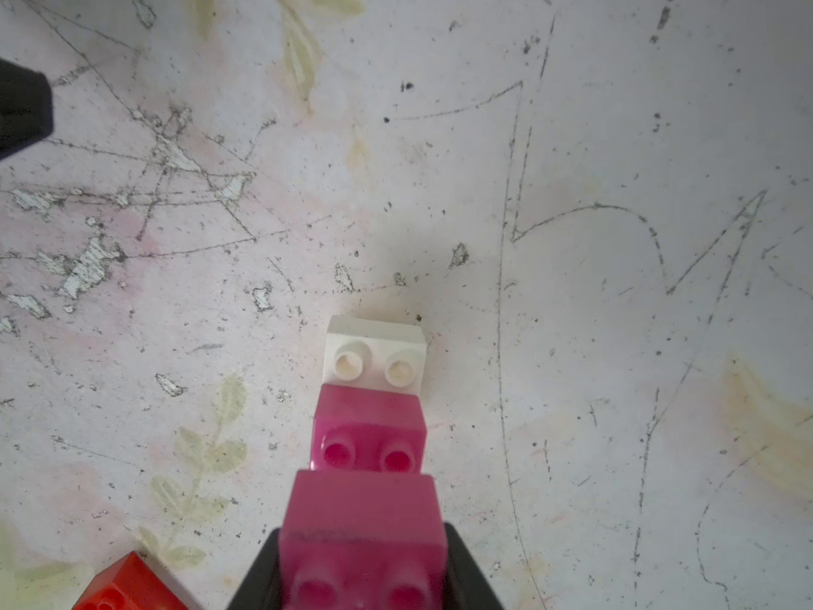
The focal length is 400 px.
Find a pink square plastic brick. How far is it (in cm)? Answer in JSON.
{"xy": [363, 531], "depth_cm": 7.7}
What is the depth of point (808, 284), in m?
0.172
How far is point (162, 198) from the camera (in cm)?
17.3
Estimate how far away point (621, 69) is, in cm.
15.4
